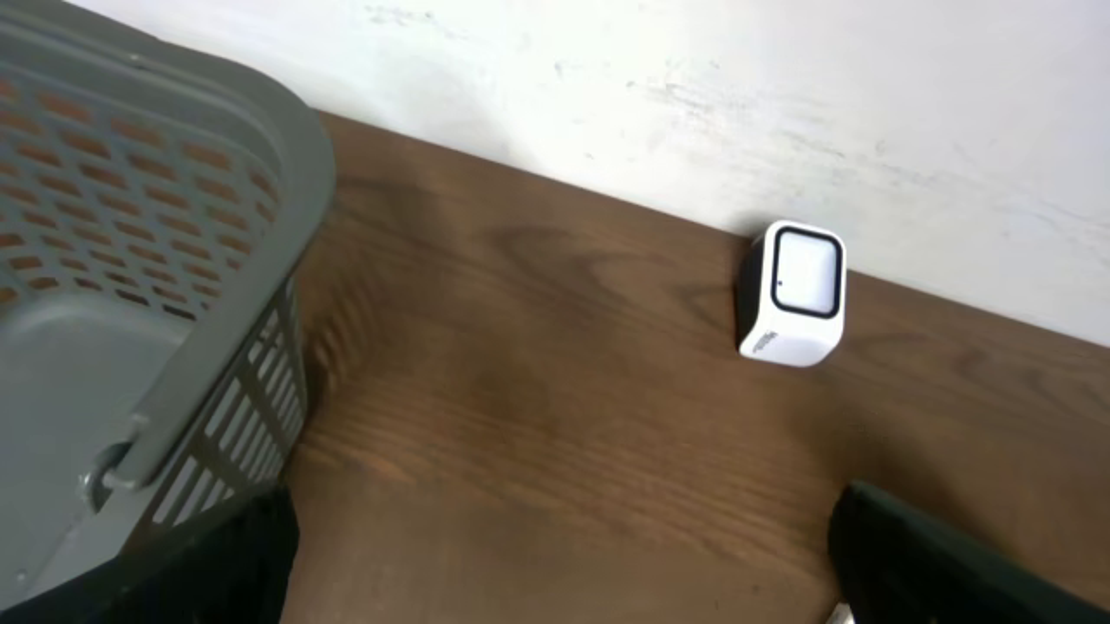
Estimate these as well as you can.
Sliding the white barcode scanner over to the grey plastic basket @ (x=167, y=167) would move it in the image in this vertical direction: up.
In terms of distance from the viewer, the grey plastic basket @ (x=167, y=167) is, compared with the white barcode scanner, closer.
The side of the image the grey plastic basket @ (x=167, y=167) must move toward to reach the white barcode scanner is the right.
